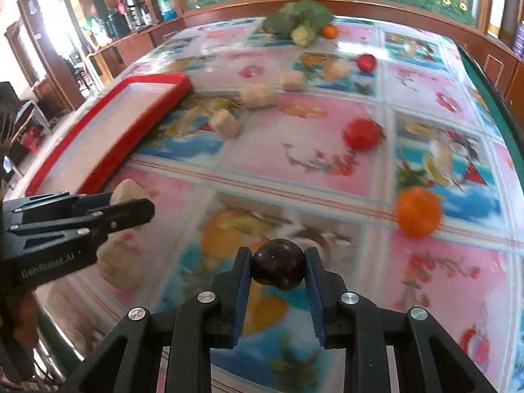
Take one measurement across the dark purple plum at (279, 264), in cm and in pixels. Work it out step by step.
Actual size ≈ 2.4 cm
Edge pixels: (273, 286), (287, 239)
Apparent size = √((287 - 273)² + (286 - 239)²) = 49 px
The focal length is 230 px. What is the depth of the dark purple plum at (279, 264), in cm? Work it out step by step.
Depth = focal length × actual size / apparent size = 230 × 2.4 / 49 = 11.3 cm
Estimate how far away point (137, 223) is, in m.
0.14
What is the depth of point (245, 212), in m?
0.18
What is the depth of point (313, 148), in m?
0.21
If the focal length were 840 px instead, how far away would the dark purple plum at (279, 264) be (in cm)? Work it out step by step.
Depth = focal length × actual size / apparent size = 840 × 2.4 / 49 = 41.1 cm
